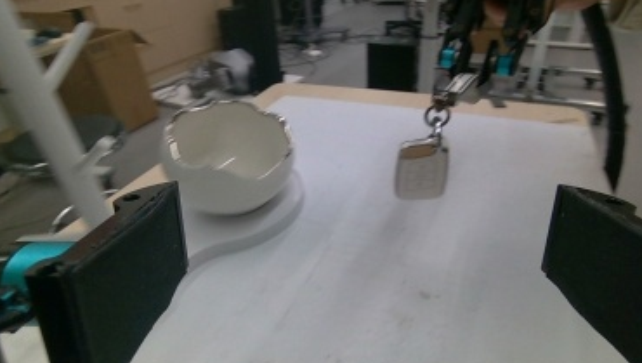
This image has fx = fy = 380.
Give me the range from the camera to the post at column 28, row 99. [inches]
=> 8.6 in
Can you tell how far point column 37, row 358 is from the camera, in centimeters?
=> 29.0 cm
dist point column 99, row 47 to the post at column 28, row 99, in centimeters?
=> 201.0 cm
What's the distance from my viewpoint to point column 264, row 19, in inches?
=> 70.2 in
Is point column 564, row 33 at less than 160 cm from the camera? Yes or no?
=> No
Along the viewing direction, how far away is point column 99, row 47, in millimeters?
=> 1882 mm
